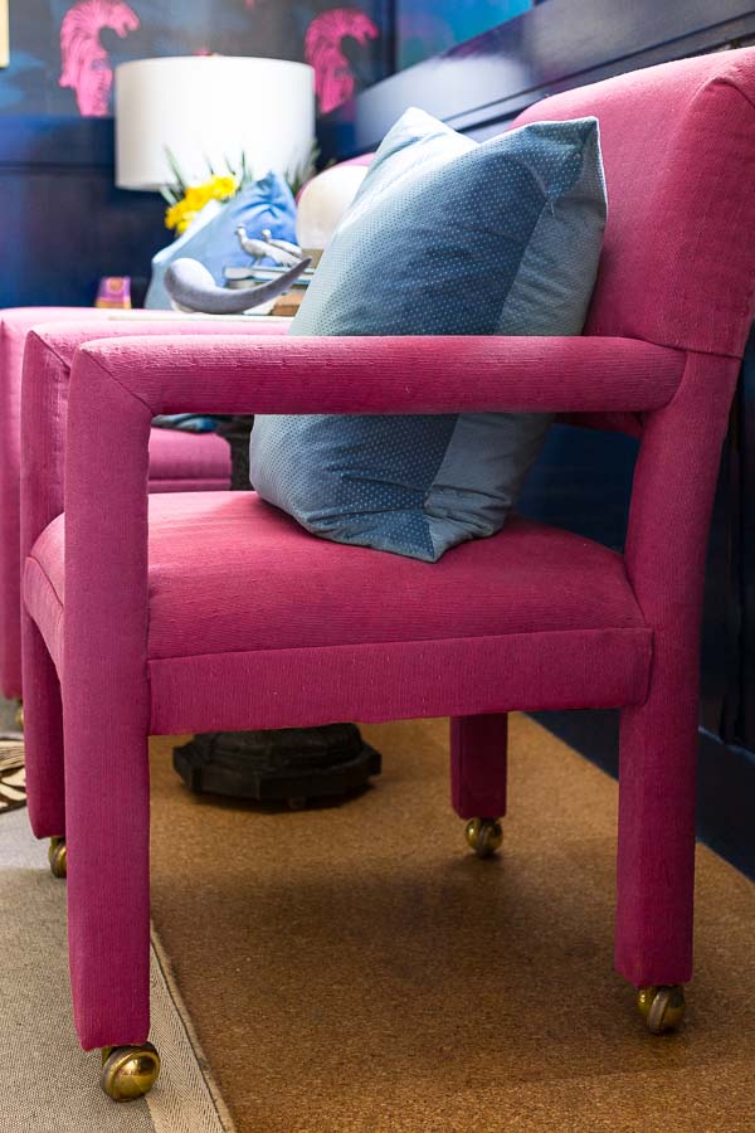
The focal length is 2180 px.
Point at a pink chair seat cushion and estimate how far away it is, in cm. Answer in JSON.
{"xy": [342, 588], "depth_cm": 199.0}
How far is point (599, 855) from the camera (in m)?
2.502
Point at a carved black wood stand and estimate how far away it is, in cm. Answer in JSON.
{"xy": [272, 749], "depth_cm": 264.2}
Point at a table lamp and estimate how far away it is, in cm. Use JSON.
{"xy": [209, 118], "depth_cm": 397.1}
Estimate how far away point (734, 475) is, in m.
2.414
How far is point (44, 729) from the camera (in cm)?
230.4
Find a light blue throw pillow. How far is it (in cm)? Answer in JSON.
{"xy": [439, 283], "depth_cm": 205.8}
